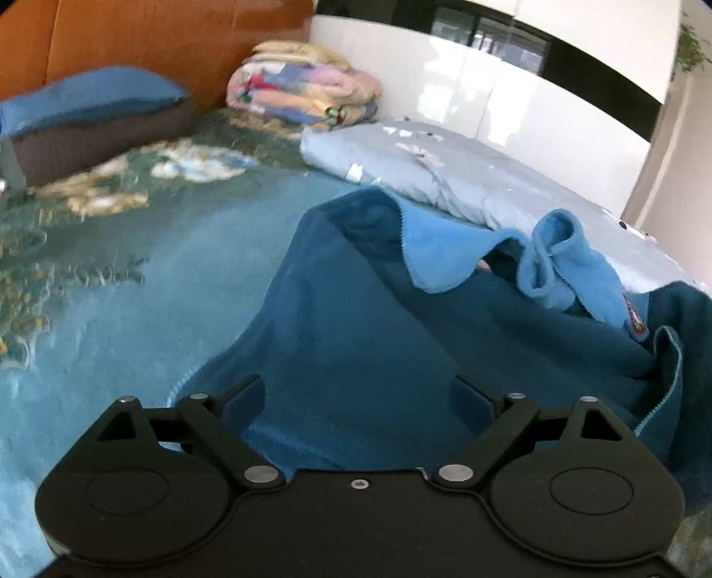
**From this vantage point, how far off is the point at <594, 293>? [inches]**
It's about 10.8 in away.

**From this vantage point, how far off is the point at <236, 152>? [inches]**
It's about 22.4 in away.

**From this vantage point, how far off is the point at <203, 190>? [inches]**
It's about 15.8 in away.

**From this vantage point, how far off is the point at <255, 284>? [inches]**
It's about 10.3 in away.

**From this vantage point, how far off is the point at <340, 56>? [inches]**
It's about 41.7 in away.

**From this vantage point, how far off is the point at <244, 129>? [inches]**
It's about 28.4 in away.

